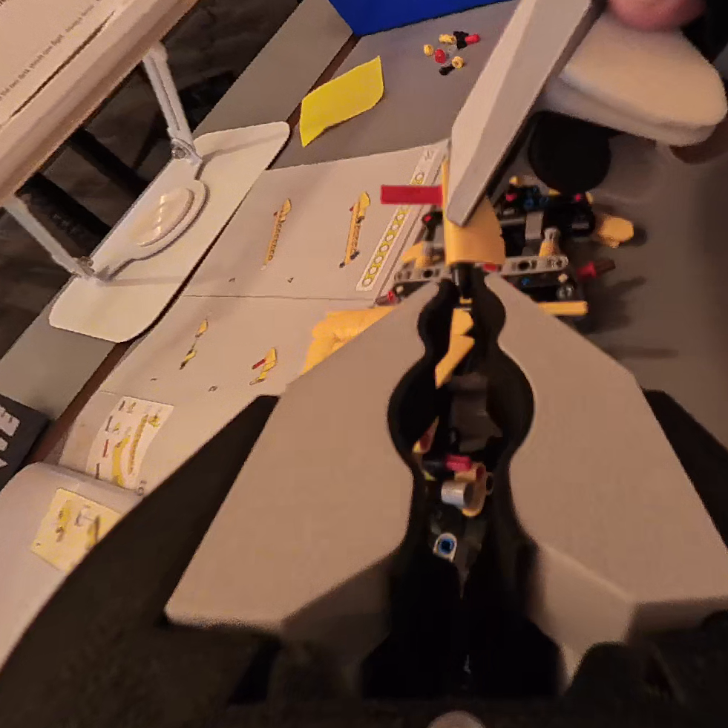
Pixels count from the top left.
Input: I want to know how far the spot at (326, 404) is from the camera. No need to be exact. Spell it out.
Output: Ten centimetres.
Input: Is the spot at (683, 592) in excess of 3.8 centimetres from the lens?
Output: Yes.
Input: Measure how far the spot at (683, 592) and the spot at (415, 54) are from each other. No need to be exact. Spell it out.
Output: Forty-nine centimetres.
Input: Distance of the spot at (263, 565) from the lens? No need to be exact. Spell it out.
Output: Seven centimetres.
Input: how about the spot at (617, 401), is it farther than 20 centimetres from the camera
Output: No.
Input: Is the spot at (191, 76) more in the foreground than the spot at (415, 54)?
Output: No.
